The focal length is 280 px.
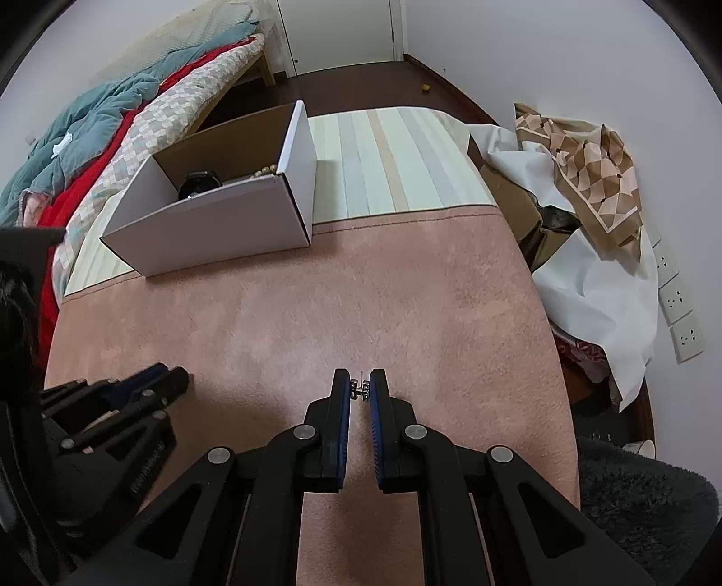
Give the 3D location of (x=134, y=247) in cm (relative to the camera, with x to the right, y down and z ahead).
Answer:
(-19.0, -5.0, 17.4)

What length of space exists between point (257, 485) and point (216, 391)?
13.7 centimetres

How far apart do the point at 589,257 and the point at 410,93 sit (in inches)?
54.27

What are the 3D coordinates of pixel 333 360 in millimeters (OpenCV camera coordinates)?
(-15, 33, 167)

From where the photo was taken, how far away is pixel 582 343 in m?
0.428

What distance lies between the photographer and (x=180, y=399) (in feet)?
0.535

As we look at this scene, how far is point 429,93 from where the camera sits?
48.25 inches

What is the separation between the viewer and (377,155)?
0.825 ft

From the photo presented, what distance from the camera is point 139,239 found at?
16.7 centimetres

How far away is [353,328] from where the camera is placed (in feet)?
0.572

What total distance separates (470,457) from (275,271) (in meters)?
0.179

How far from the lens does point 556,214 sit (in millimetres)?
515

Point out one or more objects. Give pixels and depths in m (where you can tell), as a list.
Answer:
- small silver earring [362, 389]
- patterned brown cloth [587, 166]
- striped cloth [387, 157]: 0.248 m

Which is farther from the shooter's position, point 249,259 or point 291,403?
point 249,259

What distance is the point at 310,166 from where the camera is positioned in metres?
0.220

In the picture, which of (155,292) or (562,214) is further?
(562,214)

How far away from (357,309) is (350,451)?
0.089m
